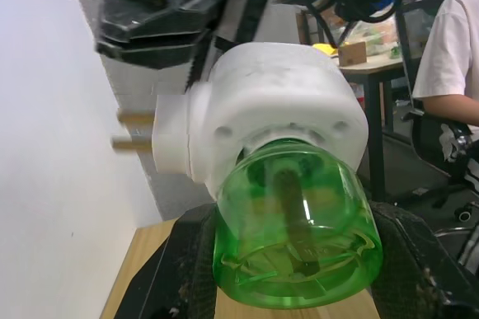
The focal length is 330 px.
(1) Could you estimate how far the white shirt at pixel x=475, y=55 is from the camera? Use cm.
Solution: approximately 87.6 cm
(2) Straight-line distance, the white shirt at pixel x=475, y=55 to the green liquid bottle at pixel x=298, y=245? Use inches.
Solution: approximately 41.6 in
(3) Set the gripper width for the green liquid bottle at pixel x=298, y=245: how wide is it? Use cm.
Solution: approximately 3.7 cm
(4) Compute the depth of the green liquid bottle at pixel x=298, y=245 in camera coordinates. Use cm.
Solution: approximately 7.1 cm
